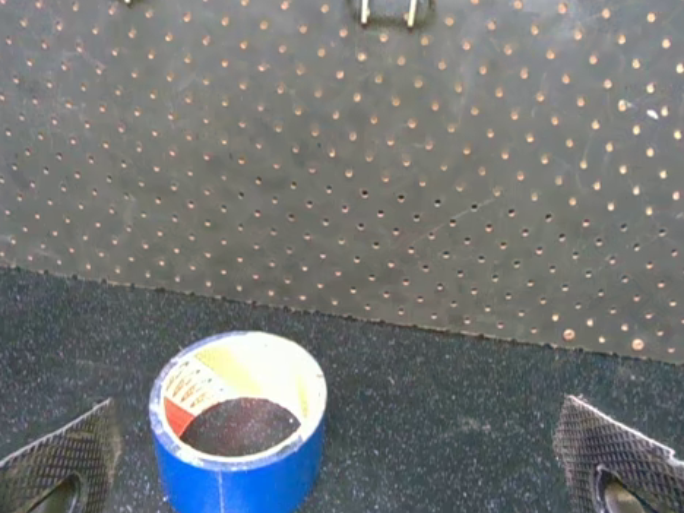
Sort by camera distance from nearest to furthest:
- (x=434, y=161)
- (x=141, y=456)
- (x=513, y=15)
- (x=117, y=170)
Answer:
1. (x=141, y=456)
2. (x=513, y=15)
3. (x=434, y=161)
4. (x=117, y=170)

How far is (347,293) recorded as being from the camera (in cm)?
38.4

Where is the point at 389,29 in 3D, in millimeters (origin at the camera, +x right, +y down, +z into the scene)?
(30, -144, 305)

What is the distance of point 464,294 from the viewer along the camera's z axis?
37.3 cm

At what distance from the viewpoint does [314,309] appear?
0.393 meters

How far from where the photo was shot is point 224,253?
384 mm

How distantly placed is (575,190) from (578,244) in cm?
4.1

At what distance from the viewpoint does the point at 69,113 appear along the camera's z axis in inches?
13.89

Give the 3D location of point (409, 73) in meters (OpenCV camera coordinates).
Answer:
(0.045, -0.120, 0.314)

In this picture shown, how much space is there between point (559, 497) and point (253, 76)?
1.049 feet

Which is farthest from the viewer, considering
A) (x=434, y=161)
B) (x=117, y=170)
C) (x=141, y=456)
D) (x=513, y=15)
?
(x=117, y=170)

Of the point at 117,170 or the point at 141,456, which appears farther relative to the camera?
the point at 117,170

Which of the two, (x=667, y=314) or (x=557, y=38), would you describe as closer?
(x=557, y=38)

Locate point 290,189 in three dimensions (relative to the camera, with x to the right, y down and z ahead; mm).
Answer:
(-38, -50, 355)

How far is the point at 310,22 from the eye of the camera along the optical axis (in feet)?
1.012

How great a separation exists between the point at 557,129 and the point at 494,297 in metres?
0.130

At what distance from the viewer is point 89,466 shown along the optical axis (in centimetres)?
8.4

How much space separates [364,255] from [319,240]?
0.037 meters

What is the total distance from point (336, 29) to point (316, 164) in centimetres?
8.9

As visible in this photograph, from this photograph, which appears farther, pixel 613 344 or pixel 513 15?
pixel 613 344

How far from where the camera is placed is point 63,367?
1.035 ft

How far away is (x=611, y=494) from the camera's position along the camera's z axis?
8.1cm

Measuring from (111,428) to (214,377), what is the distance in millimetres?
184
